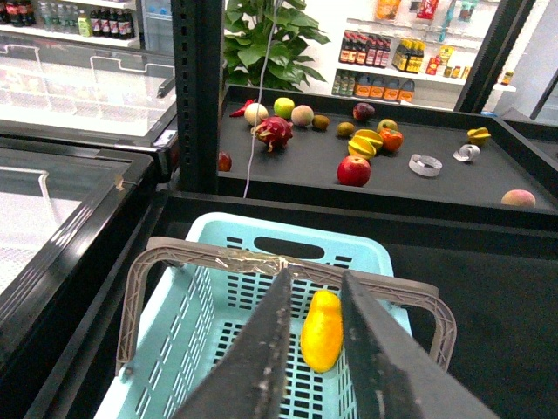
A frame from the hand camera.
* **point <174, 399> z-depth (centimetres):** 42.7
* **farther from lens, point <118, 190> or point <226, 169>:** point <226, 169>
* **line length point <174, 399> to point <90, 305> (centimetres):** 19.6
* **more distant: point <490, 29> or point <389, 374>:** point <490, 29>
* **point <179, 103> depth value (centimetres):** 67.0
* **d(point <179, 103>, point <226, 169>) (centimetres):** 32.8
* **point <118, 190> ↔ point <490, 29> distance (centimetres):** 182.7
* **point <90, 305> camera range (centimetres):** 51.1
